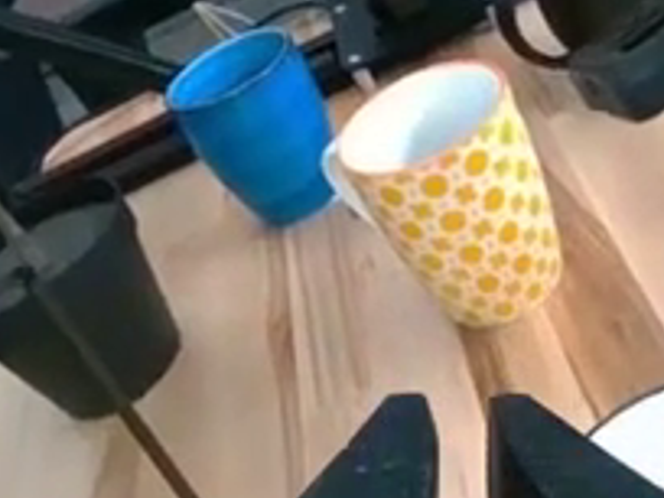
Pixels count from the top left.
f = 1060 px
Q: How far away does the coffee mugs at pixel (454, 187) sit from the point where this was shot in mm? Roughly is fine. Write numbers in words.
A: four hundred fifty-four millimetres
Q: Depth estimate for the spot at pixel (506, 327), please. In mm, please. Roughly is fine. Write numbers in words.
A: five hundred eight millimetres
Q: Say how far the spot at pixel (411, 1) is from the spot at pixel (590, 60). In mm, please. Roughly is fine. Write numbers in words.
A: four hundred seventy-six millimetres
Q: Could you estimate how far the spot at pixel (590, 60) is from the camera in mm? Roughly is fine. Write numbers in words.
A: three hundred eighteen millimetres
